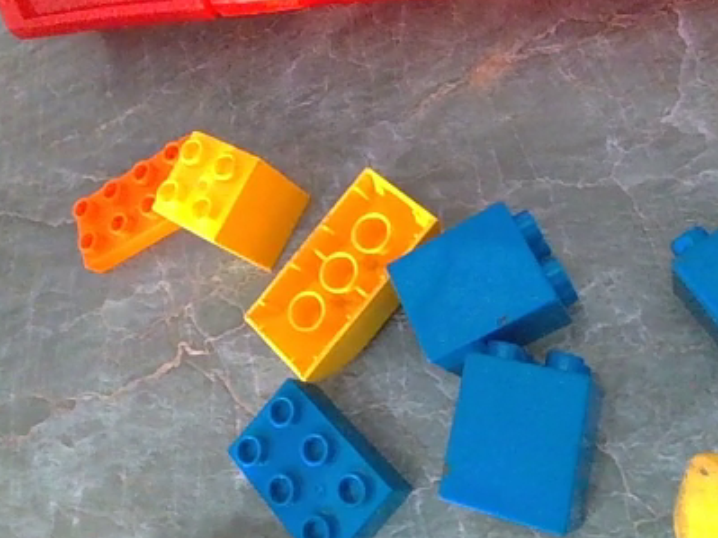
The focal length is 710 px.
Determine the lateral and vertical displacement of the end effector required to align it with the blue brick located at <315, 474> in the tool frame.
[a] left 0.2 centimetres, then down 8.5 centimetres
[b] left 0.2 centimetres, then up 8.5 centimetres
[a]
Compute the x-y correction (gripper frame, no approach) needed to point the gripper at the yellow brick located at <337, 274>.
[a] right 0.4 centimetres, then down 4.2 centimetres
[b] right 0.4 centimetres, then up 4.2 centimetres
[a]
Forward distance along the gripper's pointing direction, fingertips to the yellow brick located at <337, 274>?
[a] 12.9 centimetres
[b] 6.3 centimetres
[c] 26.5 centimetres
[a]
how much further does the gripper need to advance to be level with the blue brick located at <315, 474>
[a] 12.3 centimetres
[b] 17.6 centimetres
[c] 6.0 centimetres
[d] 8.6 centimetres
[d]
